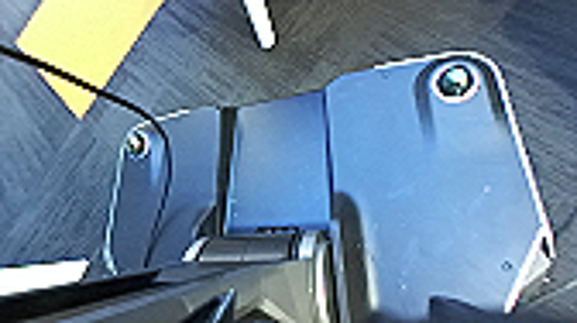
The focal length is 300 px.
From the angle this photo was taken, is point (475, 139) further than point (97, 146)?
No

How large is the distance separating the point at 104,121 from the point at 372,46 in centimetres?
88.1

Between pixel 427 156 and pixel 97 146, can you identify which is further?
pixel 97 146

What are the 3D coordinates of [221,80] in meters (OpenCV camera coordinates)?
(-0.172, -0.245, 0.880)

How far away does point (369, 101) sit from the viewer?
0.437 metres

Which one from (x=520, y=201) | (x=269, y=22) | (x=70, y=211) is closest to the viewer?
(x=520, y=201)

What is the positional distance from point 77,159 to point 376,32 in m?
1.032

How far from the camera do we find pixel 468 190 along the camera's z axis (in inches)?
13.68

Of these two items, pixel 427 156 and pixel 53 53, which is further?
pixel 53 53

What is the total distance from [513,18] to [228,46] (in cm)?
70.3

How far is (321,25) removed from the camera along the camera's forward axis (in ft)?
2.618

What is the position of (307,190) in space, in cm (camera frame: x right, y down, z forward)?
(4.0, 4.0, 44.8)

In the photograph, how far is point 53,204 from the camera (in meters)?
1.040

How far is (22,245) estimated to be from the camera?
3.487ft

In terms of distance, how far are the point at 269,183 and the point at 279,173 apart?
23 mm

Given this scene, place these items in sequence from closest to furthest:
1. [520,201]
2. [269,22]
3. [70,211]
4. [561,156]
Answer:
[520,201], [561,156], [269,22], [70,211]

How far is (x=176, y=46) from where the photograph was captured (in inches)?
37.87

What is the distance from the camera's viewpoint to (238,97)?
33.45 inches

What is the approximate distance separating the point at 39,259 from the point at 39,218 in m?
0.143

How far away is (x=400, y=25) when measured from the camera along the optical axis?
2.372ft

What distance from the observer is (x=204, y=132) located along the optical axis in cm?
51.8

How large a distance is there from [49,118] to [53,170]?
0.676 ft

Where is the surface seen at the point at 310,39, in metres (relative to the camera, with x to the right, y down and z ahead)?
(0.082, -0.334, 0.802)
